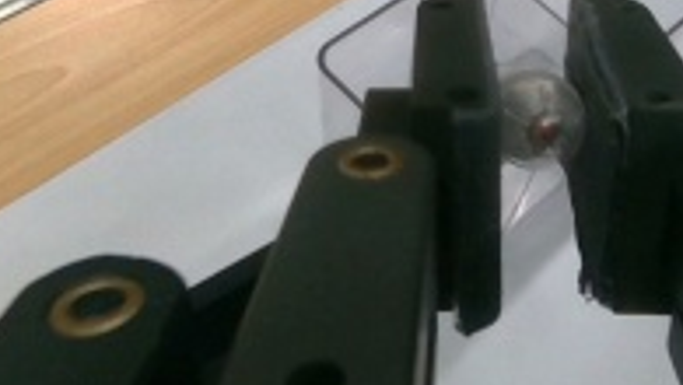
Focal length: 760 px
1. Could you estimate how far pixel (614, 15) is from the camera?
0.103 m from the camera.
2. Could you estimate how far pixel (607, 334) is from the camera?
0.283 m from the camera.
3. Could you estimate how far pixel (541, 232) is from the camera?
0.301 m from the camera.
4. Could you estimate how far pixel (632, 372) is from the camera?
0.277 m from the camera.
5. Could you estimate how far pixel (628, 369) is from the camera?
0.277 m from the camera.
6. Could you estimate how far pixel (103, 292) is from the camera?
0.071 m from the camera.
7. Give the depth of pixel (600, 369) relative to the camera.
About 0.277 m from the camera.
